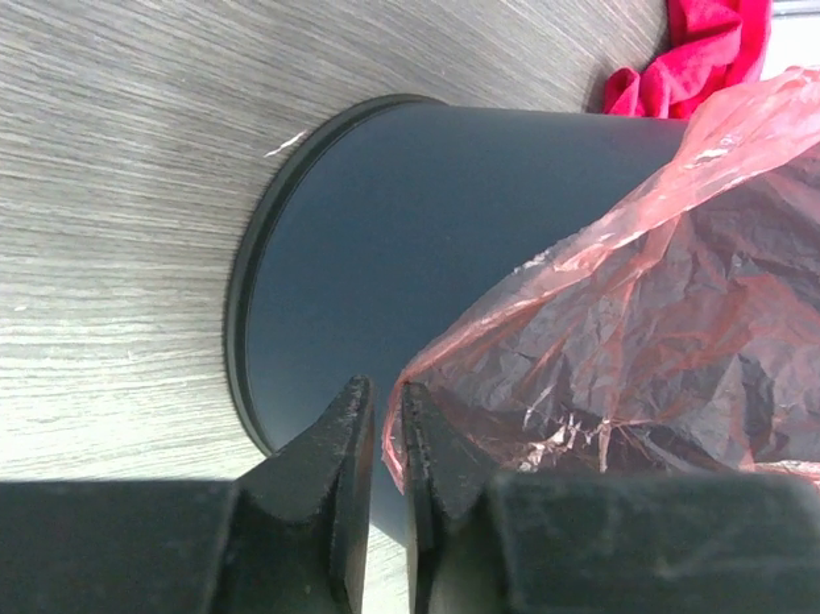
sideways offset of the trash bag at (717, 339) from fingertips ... 7.6 centimeters right
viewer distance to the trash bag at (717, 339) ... 12.9 centimeters
